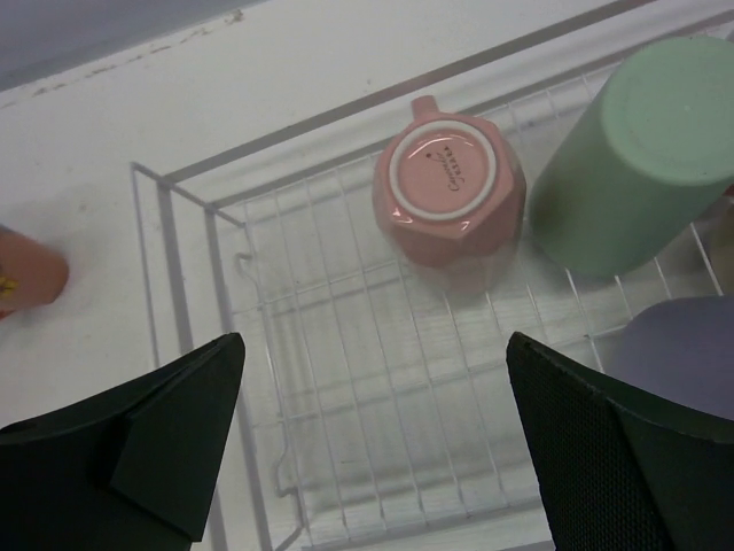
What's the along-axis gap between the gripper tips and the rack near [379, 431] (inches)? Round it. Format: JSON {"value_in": 2}
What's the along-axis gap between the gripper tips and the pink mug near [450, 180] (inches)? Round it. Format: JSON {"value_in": 3}
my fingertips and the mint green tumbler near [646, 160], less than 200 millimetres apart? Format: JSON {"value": true}
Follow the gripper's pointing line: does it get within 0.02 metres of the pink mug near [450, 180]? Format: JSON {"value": false}
